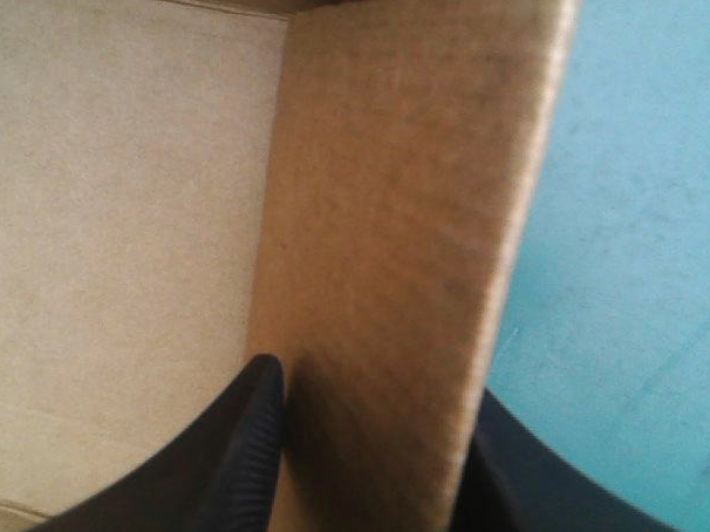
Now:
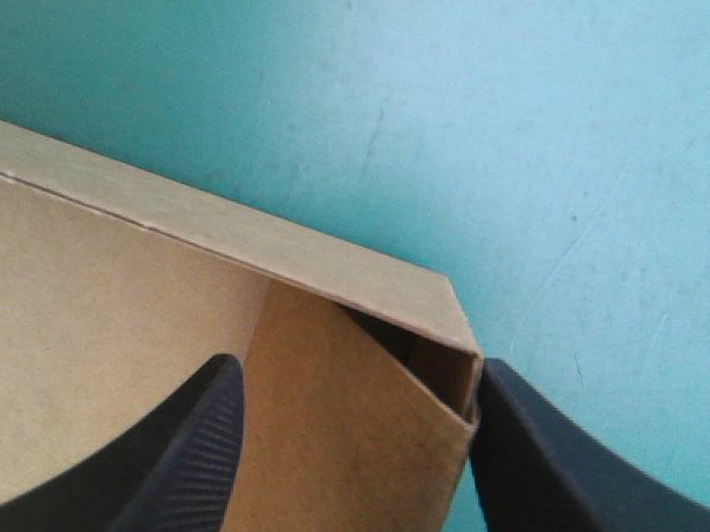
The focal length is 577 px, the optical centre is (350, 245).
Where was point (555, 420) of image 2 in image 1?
on the gripper
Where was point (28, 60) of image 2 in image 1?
out of view
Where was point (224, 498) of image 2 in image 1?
on the gripper
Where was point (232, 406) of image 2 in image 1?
on the gripper
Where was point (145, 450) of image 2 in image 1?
on the gripper
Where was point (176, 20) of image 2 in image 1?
out of view
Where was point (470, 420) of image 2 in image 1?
on the gripper
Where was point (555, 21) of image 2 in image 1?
out of view
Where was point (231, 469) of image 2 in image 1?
on the gripper
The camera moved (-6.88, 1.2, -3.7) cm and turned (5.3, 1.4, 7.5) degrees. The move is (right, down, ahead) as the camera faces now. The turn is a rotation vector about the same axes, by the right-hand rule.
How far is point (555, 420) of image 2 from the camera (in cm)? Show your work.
Same point in image 1: it moves with the camera, so can't triangulate
Depth ≈ 9.3 cm
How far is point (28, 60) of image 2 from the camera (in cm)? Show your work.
Same point in image 1: out of view, so can't triangulate
Depth ≈ 21.4 cm
